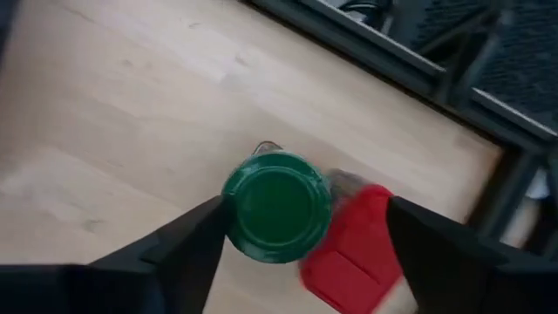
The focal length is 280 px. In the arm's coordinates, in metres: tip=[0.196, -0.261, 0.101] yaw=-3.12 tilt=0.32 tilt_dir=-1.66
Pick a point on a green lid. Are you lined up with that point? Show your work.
Green lid: pixel (275, 188)
Spot straight below the gripper: (307, 206)
Error right in the picture ≈ -0.013 m
Error up in the picture ≈ 0.007 m
Picture right, in the arm's axes = (cos(yaw), sin(yaw)) = (cos(-3.12), sin(-3.12)) = (-1.000, -0.022)
Picture up, in the arm's axes = (-sin(yaw), cos(yaw)) = (0.022, -1.000)
Move = error right × picture right + error up × picture up = -0.013 × (-1.000, -0.022) + 0.007 × (0.022, -1.000) = (0.013, -0.007) m
New position = tip + move = (0.196, -0.261) + (0.013, -0.007) = (0.209, -0.268) m
Distance to move = √(0.013² + (-0.007)²) = 0.015 m
Lined up (within 0.02 m)? 0.015 < 0.02, so yes
